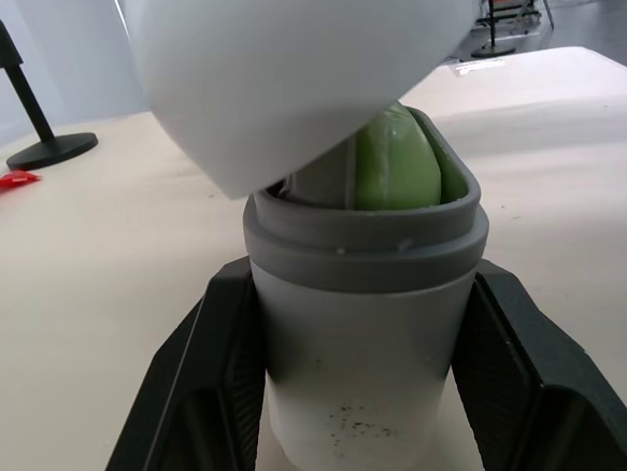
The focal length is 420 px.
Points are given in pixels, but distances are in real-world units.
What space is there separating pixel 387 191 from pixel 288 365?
3.8 cm

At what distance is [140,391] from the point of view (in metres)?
0.06

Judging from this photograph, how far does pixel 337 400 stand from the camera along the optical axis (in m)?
0.08

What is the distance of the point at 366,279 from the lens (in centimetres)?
6.3

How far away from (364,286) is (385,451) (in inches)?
1.78

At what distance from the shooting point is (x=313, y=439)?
87 mm

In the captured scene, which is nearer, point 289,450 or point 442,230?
point 442,230

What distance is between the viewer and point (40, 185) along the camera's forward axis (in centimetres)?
41.4

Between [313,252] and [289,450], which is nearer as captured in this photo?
[313,252]

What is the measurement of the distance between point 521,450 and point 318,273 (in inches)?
1.63

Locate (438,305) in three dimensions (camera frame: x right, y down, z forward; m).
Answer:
(0.020, 0.011, 0.068)

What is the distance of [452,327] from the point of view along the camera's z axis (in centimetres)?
7.5

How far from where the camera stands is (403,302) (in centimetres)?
6.5

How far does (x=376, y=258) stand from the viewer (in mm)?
62

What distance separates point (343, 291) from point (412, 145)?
0.03 meters

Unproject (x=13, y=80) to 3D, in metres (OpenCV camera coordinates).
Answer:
(-0.303, -0.157, 0.423)
